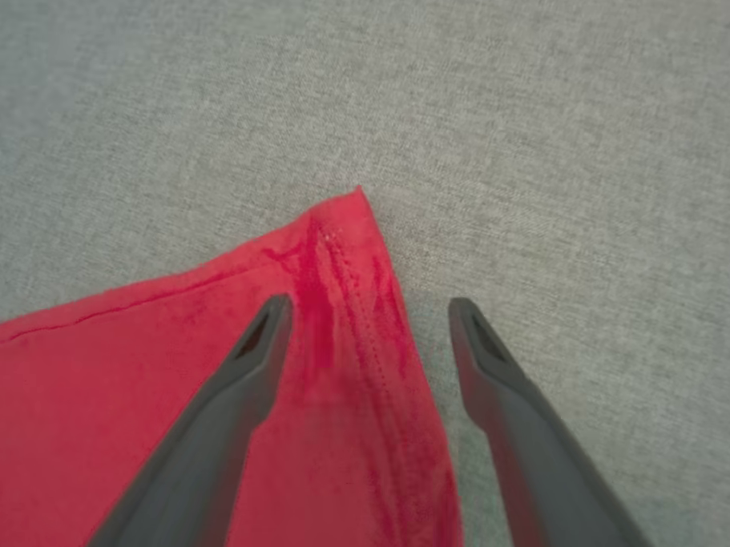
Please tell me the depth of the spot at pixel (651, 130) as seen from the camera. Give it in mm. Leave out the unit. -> 127
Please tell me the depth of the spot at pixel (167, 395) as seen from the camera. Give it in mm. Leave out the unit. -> 128
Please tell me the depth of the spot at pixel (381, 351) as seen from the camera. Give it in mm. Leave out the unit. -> 122
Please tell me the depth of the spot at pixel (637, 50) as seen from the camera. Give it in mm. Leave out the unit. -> 132
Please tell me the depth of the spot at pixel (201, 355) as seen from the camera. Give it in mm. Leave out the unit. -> 129
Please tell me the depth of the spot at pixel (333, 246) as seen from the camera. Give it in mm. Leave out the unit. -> 126
